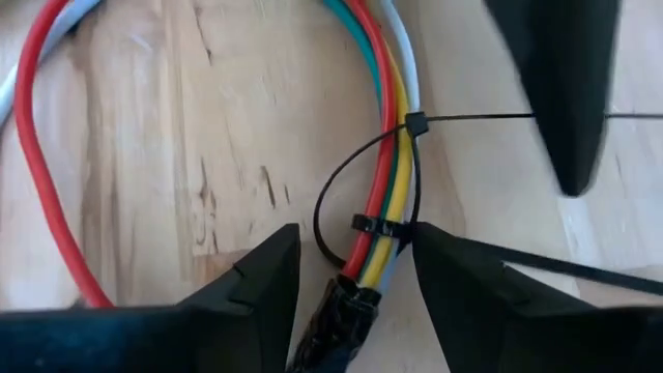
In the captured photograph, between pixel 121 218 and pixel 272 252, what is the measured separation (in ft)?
0.211

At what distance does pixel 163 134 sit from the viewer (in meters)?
0.119

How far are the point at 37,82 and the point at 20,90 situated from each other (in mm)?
11

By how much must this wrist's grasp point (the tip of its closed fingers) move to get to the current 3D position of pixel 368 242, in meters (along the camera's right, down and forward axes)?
(0.002, 0.000, 0.001)

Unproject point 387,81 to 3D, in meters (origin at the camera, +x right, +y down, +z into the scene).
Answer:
(0.021, -0.038, 0.120)

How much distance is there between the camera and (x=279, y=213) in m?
0.116

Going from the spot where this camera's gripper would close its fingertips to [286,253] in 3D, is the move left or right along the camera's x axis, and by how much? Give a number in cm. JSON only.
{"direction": "left", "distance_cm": 2.1}

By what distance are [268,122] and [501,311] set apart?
94 mm

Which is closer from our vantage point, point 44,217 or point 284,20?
point 44,217

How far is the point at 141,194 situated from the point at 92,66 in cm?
5.2

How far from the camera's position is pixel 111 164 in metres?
0.115

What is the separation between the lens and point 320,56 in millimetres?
129

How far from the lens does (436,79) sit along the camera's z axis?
0.130 metres

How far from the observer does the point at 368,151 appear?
122 millimetres

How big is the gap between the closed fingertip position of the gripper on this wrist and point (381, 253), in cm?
0.7

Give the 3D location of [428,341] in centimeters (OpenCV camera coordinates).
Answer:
(3.3, 5.2, 11.1)

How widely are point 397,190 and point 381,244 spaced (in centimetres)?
1.9

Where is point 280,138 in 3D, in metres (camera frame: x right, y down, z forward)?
(-0.018, -0.017, 0.121)

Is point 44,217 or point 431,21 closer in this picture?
point 44,217

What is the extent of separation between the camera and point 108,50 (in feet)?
0.406

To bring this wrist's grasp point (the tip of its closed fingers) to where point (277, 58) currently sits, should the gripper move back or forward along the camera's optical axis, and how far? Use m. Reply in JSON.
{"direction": "forward", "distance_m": 0.018}

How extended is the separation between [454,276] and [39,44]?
0.151 m

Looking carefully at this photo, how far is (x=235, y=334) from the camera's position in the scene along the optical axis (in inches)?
1.98

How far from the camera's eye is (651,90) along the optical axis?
13.5cm

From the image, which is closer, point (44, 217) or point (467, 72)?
point (44, 217)
